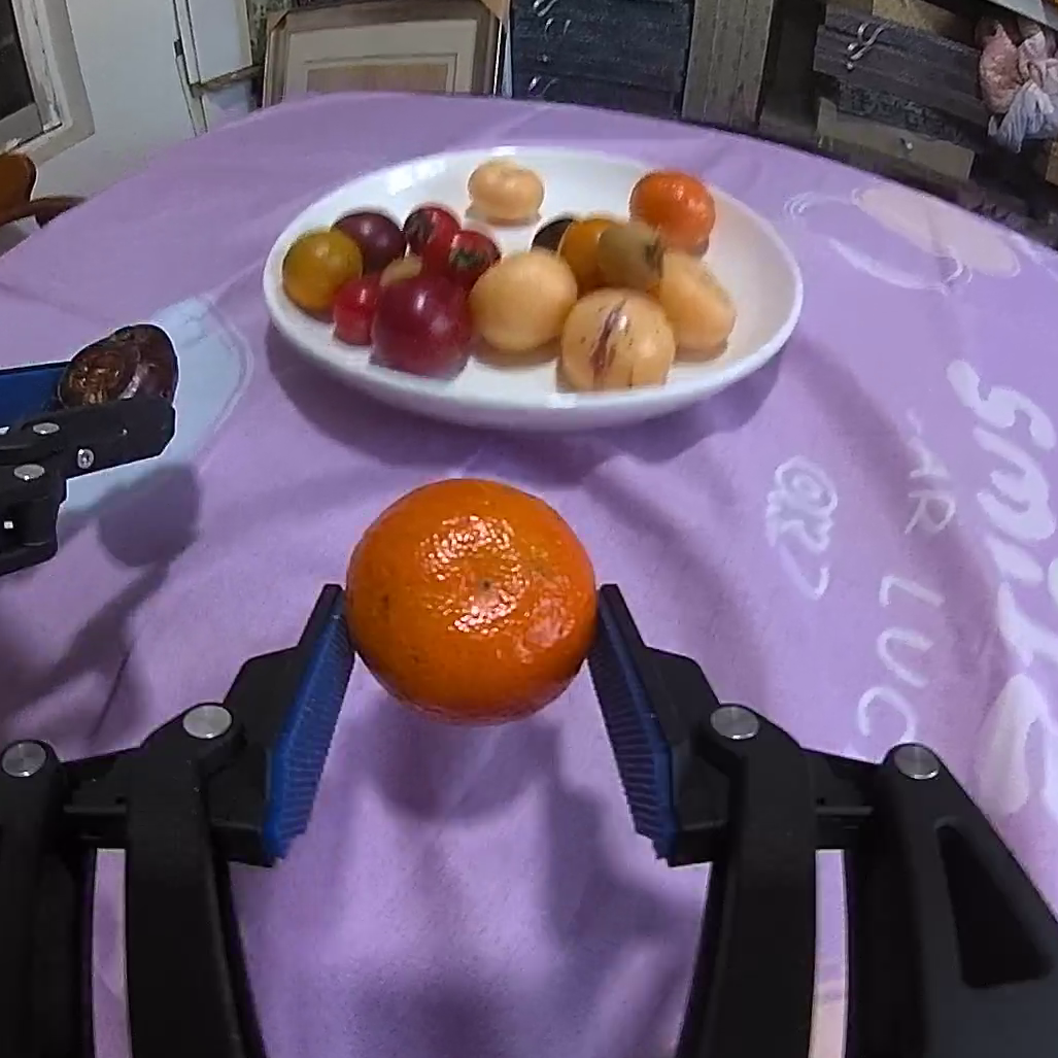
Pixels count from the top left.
real distance the red fruit at (423, 322) to the pale round fruit at (520, 304) ... 0.039 m
shallower of the pale round fruit at (520, 304) and the orange fruit at (469, 583) ... the orange fruit
the pale round fruit at (520, 304) breadth ... 0.044 m
the red fruit at (423, 322) range from camera ... 0.238 m
